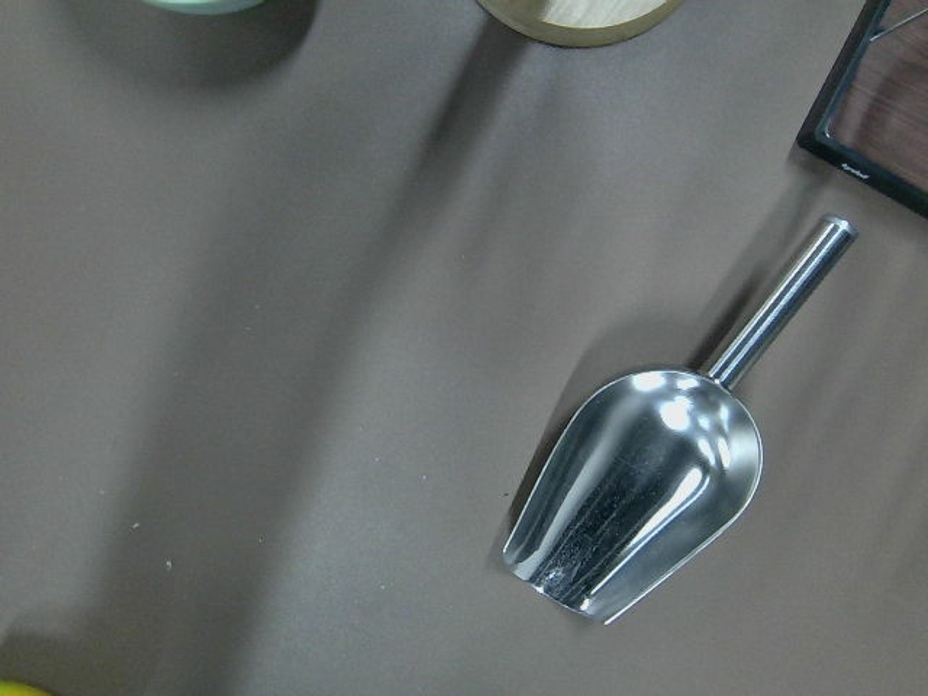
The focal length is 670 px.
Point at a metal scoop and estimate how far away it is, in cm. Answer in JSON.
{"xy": [653, 467], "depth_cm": 34.6}
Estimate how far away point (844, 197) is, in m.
0.37
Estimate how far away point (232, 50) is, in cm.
34.0
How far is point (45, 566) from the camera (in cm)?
35.2
